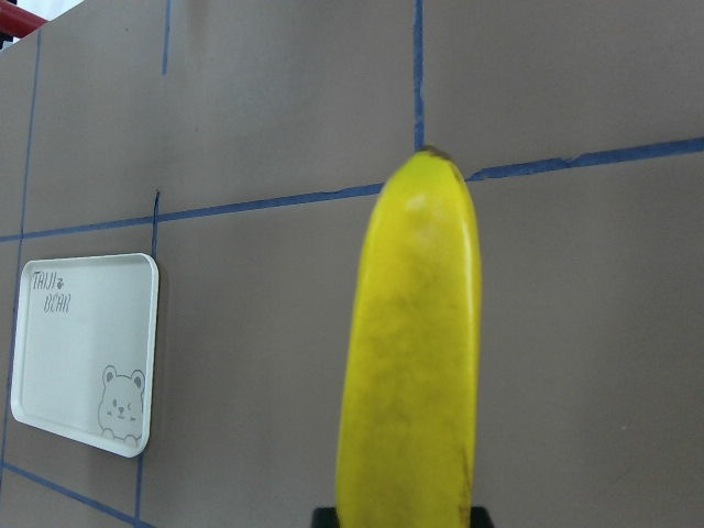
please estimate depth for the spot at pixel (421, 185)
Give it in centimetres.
Roughly 14.6 cm from the viewpoint.
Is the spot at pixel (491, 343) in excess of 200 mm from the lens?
Yes.
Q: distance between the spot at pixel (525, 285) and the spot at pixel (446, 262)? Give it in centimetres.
Close to 29.3 cm.
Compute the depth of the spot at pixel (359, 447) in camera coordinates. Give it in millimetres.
Roughly 133 mm from the viewpoint.
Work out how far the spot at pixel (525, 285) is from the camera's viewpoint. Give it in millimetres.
It's 406 mm away.
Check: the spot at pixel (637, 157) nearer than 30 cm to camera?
No.
